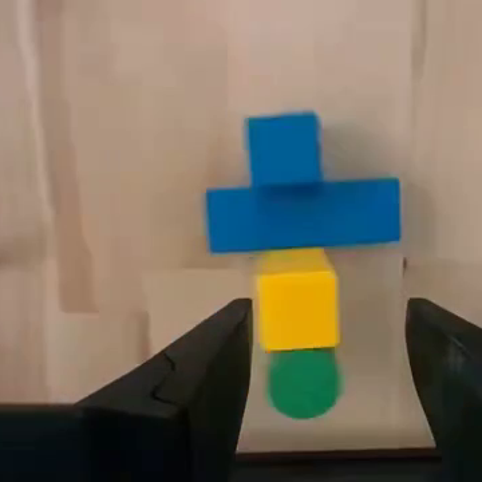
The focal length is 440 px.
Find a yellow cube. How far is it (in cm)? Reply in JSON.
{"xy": [297, 307], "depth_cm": 15.3}
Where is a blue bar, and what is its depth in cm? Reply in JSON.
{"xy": [303, 213], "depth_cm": 19.8}
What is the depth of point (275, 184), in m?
0.18
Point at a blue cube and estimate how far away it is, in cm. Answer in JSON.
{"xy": [281, 145], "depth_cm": 17.9}
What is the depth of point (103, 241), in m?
0.21
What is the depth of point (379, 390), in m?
0.24
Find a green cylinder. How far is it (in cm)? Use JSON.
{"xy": [303, 383], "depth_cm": 16.2}
